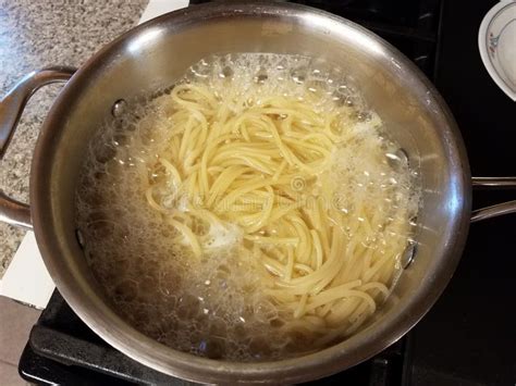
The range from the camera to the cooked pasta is 20.7 inches.
